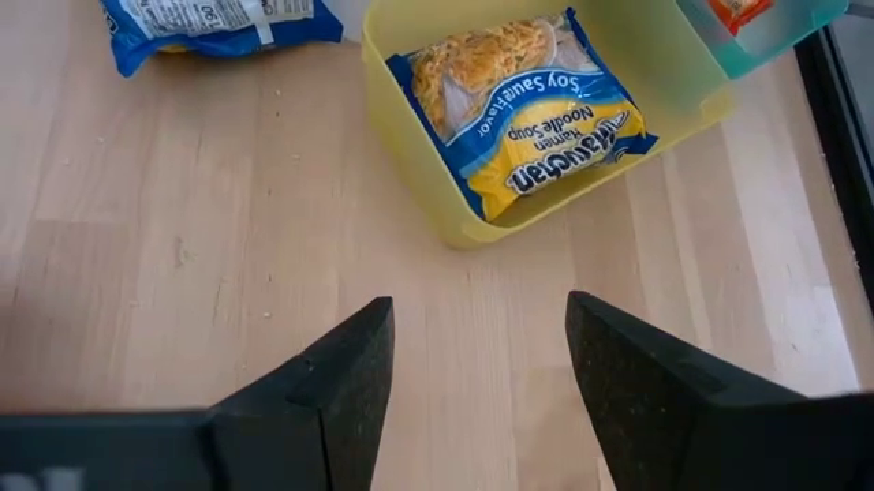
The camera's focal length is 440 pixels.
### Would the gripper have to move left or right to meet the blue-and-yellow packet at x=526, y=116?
Right

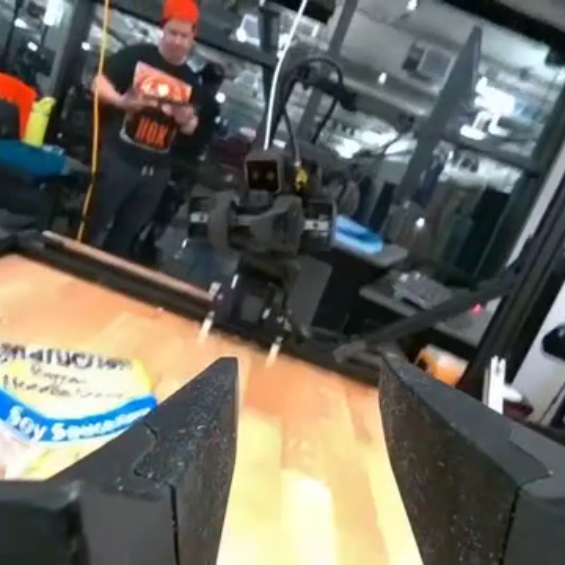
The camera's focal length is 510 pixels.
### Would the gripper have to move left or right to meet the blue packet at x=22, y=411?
Left

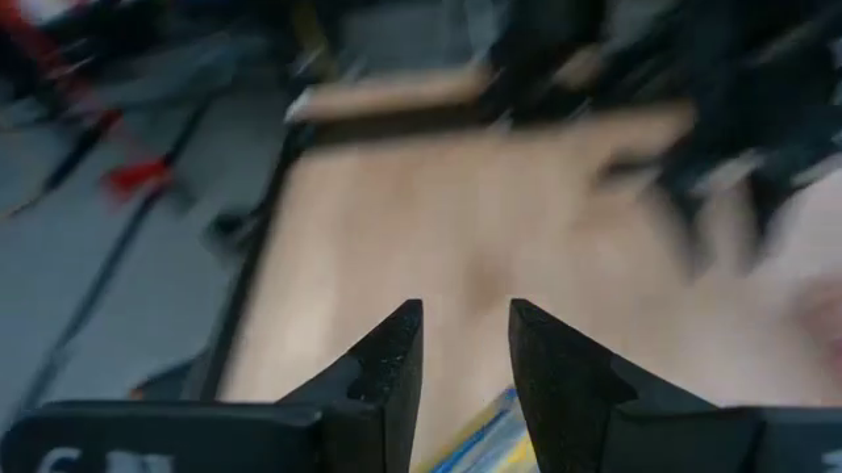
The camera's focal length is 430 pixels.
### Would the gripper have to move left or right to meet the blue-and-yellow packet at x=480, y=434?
Right

